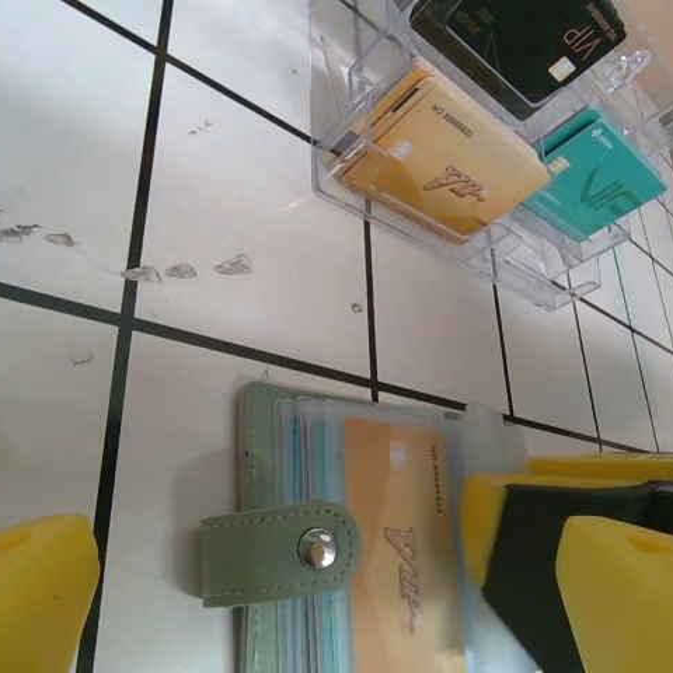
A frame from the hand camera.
(1) Across and up/down, how far is the black card near (541, 42) from where the TCP is pointing? Give it in inches.
Solution: right: 3.6 inches, then up: 3.2 inches
(2) the 3d offset from hand to the teal credit card near (604, 178) in hand frame
Give it in inches.
Solution: right: 5.7 inches, then up: 0.8 inches, then forward: 8.9 inches
(3) How far should the end effector advance along its axis to be level with the black card near (541, 42)? Give it in inches.
Solution: 7.6 inches
